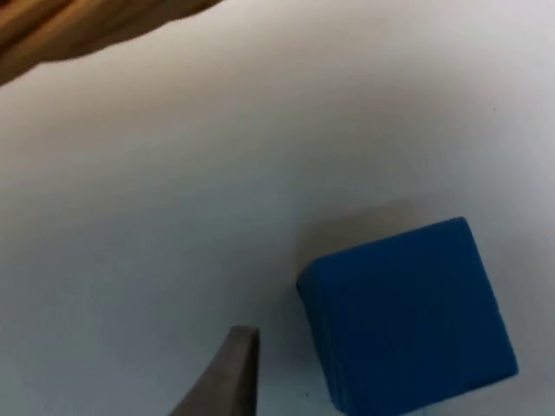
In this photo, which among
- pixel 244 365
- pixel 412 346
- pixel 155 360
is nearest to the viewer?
pixel 244 365

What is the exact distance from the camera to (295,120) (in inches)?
8.98

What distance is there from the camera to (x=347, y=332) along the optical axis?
0.155 meters

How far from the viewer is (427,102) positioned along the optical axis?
0.235 meters

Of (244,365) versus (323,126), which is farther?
(323,126)

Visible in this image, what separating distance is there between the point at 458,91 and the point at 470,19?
0.038 metres

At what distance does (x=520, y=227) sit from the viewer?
225 mm

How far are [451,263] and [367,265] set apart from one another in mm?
26

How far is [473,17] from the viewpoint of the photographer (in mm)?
247

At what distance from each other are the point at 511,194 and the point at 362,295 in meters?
0.108

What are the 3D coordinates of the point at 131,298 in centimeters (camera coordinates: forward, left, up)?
(20.5, 5.6, -2.9)

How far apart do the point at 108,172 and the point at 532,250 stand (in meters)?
0.178

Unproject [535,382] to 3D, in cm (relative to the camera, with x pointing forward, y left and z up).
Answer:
(21.0, -10.2, -6.3)

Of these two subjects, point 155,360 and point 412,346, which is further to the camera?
point 155,360

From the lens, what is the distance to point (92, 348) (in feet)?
0.653

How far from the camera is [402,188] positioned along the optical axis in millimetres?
225

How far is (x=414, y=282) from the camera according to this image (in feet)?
0.524

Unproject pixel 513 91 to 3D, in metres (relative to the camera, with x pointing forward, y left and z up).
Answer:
(0.240, -0.107, 0.059)

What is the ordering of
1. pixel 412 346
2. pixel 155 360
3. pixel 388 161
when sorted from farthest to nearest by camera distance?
pixel 388 161
pixel 155 360
pixel 412 346

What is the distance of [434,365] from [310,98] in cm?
12.7

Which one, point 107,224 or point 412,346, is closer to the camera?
point 412,346

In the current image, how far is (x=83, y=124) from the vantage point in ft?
0.721

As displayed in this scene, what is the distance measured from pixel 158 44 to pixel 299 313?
13.0 centimetres
